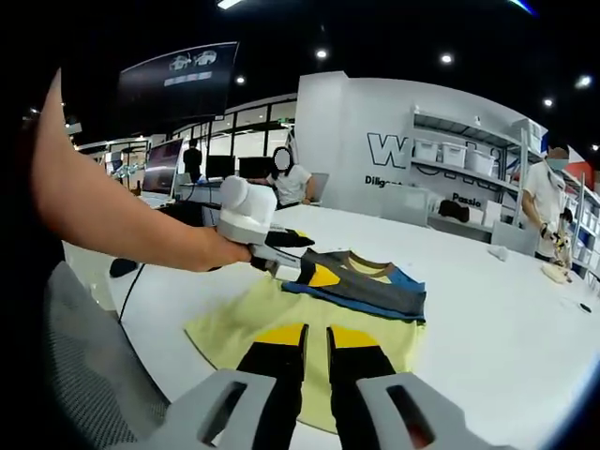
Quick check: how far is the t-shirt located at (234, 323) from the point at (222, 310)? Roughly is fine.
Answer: ~4 centimeters.
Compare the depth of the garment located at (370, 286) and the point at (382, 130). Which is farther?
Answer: The point at (382, 130).
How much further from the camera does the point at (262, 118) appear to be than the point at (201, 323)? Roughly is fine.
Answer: ~322 centimeters.
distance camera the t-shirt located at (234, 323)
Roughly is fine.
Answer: ~28 centimeters.
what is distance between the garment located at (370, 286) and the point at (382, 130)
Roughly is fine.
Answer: ~261 centimeters.
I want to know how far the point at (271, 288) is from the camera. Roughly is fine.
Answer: ~39 centimeters.
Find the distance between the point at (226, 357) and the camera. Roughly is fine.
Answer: ~22 centimeters.
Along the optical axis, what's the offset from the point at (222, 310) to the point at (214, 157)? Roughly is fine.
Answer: ~215 centimeters.
